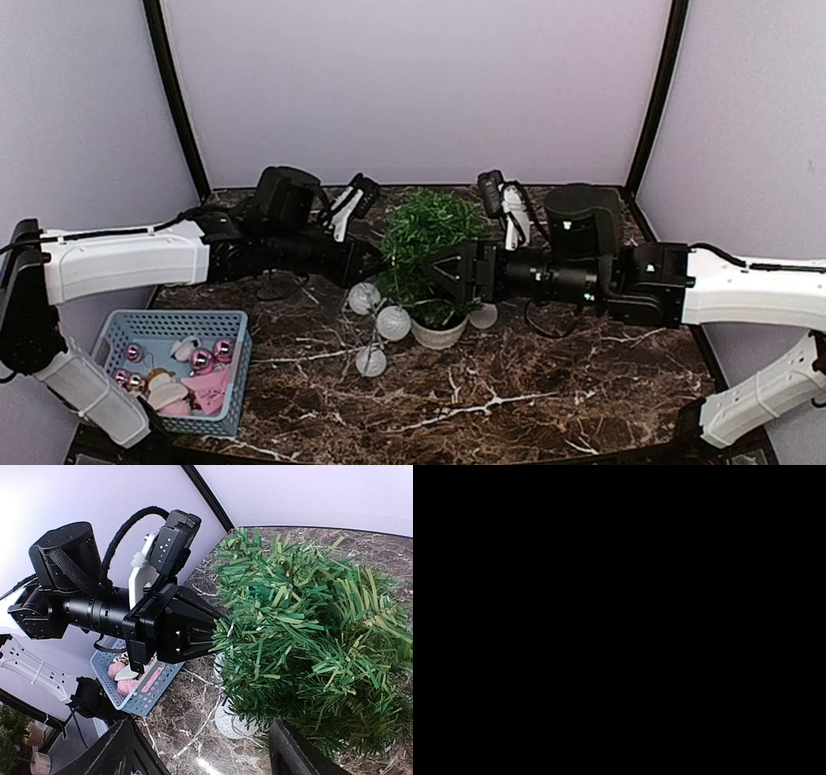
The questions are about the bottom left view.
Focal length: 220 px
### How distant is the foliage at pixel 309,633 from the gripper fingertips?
approx. 68mm

